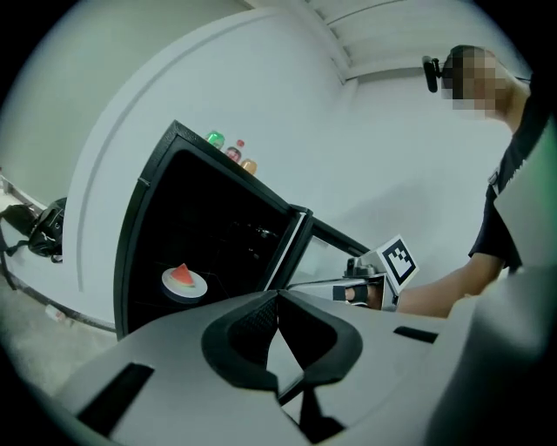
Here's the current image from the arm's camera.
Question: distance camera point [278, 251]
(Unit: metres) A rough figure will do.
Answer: Its depth is about 0.38 metres.

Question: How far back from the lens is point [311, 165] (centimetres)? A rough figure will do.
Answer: 77 centimetres or so.

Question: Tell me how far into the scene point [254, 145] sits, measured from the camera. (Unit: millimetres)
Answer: I'd say 536 millimetres.

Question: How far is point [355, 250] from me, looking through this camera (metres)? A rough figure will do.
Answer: Close to 0.39 metres.

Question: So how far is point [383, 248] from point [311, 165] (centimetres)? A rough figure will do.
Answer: About 73 centimetres apart.

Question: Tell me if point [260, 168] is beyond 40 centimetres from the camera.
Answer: Yes.

